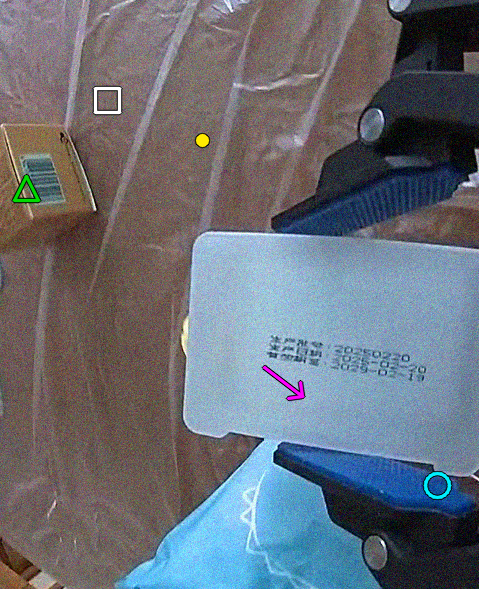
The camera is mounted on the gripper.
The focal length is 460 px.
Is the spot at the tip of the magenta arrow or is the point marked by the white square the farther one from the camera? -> The point marked by the white square.
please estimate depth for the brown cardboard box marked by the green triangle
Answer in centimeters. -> Roughly 20.4 centimetres.
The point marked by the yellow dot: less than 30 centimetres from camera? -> Yes.
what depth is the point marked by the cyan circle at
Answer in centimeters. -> Roughly 7.6 centimetres.
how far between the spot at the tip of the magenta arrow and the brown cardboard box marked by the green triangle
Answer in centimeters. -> Roughly 16.9 centimetres.
